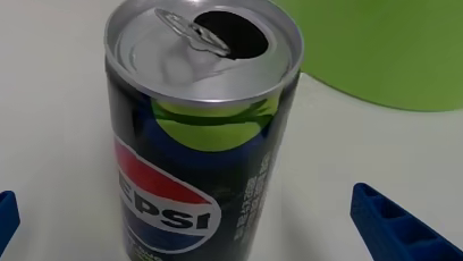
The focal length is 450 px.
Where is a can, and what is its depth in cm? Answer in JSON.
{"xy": [201, 101], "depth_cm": 9.8}
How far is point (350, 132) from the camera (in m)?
0.23
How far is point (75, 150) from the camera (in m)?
0.22
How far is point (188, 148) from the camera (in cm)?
10.7
